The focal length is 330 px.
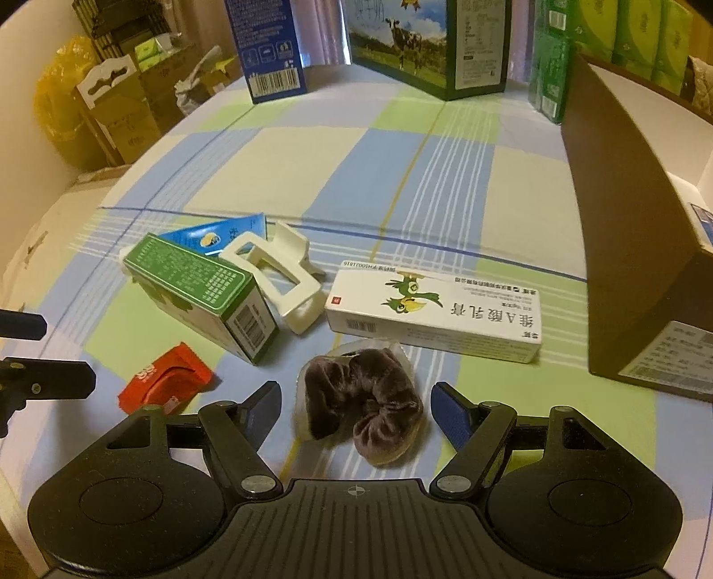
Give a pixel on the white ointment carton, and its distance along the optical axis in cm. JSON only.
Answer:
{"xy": [433, 313], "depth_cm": 18.1}

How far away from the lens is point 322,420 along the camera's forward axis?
0.15m

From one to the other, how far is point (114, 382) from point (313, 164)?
0.28m

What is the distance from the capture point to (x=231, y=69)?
0.81 metres

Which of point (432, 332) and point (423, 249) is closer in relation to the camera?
point (432, 332)

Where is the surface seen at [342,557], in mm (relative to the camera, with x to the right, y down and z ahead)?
(-2, 38, 40)

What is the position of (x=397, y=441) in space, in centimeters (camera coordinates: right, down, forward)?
(1.9, 6.0, 14.3)

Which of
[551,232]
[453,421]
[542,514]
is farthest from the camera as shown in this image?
[551,232]

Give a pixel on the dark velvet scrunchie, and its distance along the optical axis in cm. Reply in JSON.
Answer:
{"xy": [363, 394], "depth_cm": 15.3}

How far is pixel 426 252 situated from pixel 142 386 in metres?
0.22

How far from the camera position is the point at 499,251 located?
0.766ft

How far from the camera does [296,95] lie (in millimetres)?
446

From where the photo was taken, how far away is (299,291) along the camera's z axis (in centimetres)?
19.9

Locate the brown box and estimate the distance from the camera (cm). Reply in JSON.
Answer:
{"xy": [633, 250], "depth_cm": 13.6}

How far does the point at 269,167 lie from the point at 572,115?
350 millimetres

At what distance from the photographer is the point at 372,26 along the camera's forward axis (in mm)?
401

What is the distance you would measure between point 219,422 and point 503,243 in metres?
0.23

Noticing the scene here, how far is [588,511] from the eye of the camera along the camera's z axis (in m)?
0.04

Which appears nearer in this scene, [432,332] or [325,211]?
[432,332]

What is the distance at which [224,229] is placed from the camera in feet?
0.91
